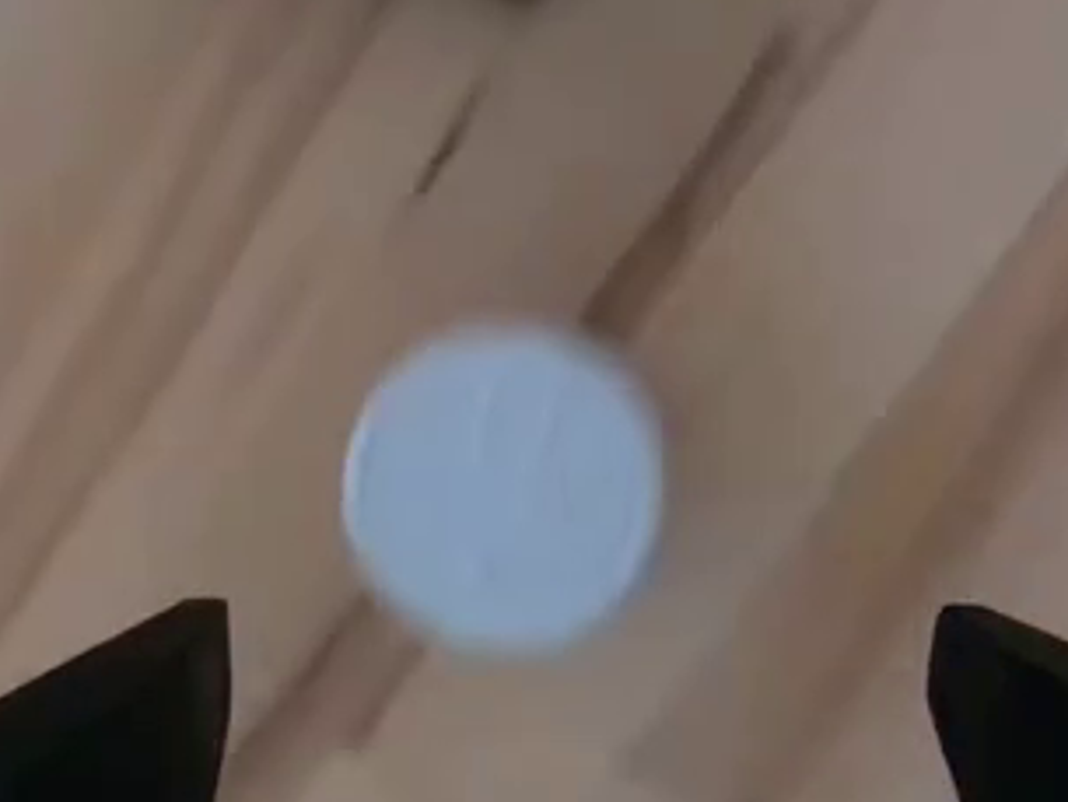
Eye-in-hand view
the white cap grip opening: 0.037 m
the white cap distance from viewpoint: 0.131 m
